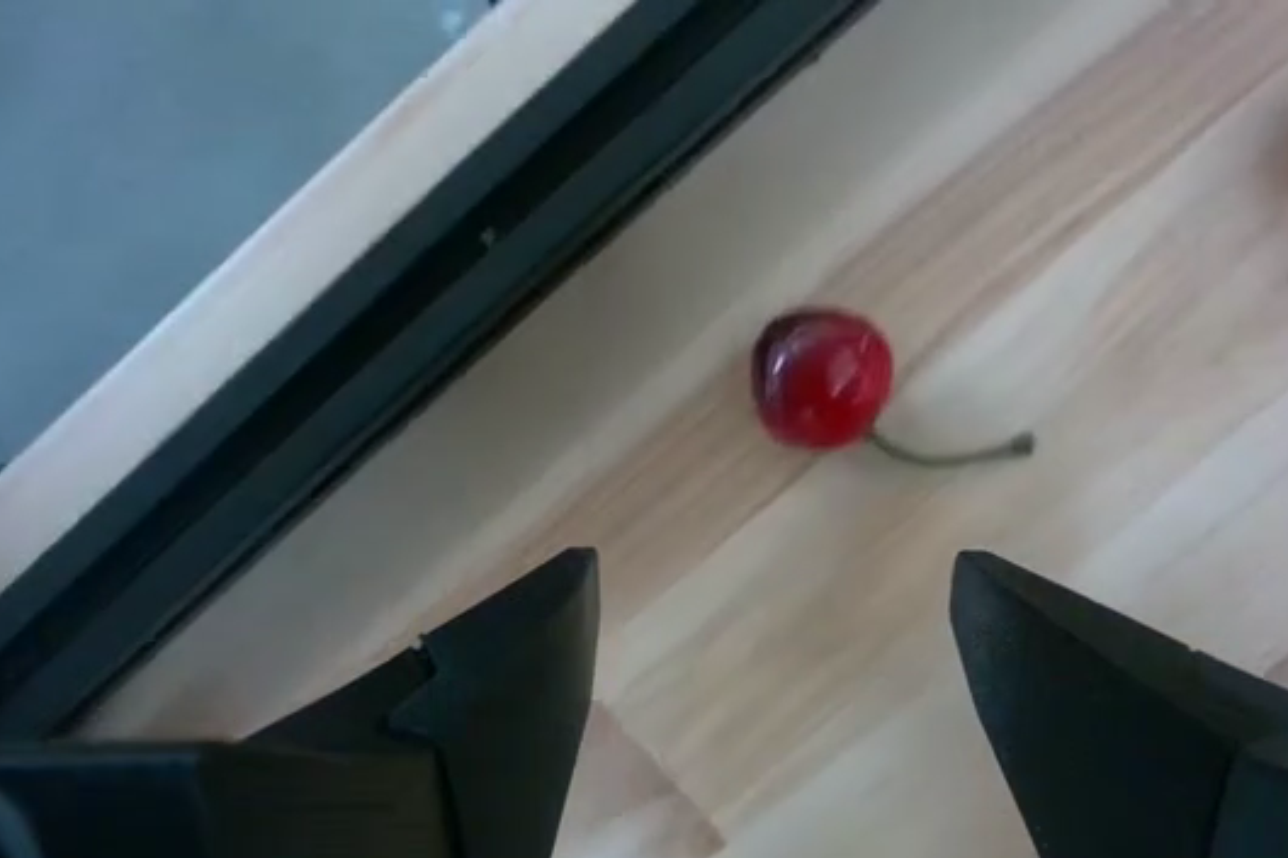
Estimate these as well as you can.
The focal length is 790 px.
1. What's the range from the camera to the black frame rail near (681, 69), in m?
0.119 m.
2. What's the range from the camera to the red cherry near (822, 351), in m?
0.122 m.
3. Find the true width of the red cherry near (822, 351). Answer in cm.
2.1 cm.
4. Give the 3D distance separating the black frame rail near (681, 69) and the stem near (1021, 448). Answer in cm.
8.5 cm.
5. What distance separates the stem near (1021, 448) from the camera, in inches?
5.5 in.
